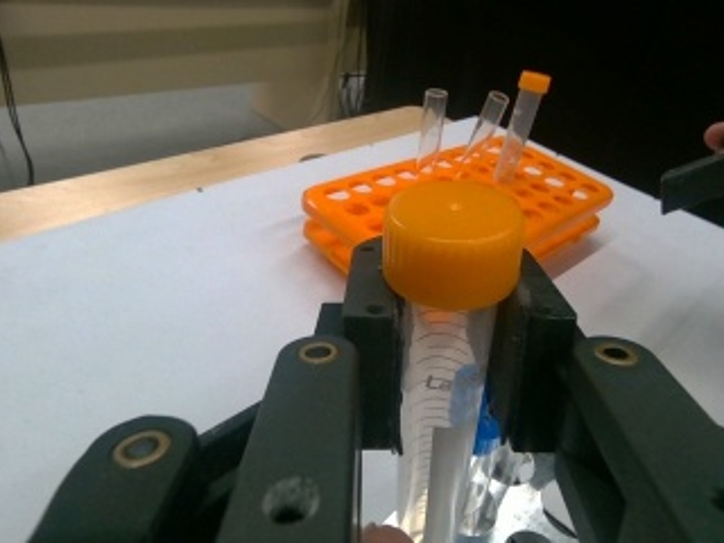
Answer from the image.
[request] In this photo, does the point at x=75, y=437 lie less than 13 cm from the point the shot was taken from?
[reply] No
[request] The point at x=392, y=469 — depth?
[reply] Around 23 cm
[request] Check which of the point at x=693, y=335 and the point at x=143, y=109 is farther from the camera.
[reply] The point at x=143, y=109
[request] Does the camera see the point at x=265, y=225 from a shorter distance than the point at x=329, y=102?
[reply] Yes
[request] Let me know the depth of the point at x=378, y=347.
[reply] Around 8 cm
